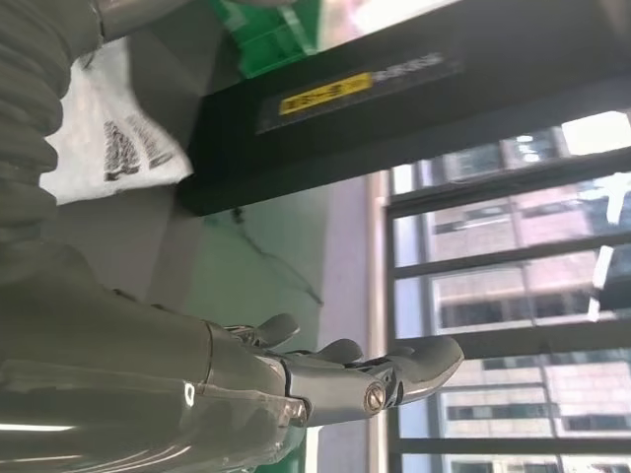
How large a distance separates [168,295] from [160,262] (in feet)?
0.085

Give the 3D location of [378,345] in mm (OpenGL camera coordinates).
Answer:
(356, -613, -2359)

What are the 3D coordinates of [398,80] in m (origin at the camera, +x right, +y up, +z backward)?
(0.059, 0.110, -0.296)

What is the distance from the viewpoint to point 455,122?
257 mm

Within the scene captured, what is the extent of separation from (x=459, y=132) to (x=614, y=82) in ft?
0.282

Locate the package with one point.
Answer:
(118, 148)

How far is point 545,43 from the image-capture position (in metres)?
0.248

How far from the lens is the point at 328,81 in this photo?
0.333m

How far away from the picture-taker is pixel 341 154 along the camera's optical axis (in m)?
0.292

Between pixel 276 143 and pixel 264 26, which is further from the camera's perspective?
pixel 264 26

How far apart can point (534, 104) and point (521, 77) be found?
0.069 ft

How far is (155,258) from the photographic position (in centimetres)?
32.9

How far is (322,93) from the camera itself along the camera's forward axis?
12.95 inches

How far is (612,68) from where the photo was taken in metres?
0.219

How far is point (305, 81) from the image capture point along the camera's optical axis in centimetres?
34.7
